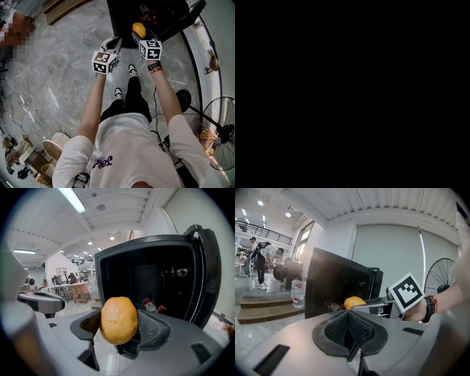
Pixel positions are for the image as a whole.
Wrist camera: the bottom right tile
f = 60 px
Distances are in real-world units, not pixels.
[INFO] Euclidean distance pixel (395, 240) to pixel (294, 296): 2.80m
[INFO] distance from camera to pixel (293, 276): 1.55m
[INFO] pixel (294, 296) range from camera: 1.07m
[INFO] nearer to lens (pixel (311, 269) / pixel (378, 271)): pixel (311, 269)
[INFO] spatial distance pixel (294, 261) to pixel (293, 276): 0.49m
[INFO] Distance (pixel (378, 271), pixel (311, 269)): 0.37m
